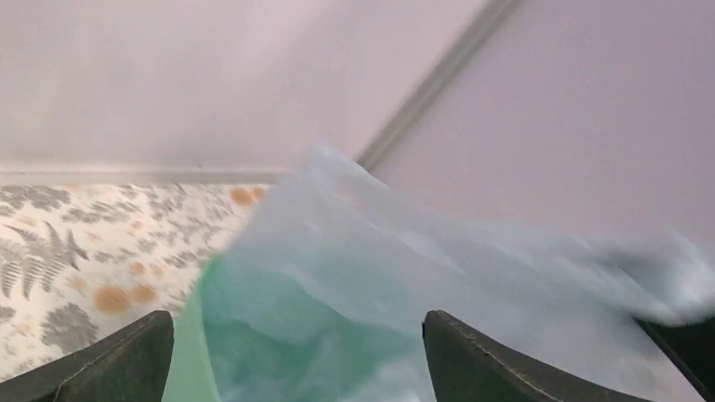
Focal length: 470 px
[INFO] L/R of the trash bag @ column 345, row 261 w.r.t. gripper: Right
[INFO] end effector to the trash bag axial: 106 millimetres
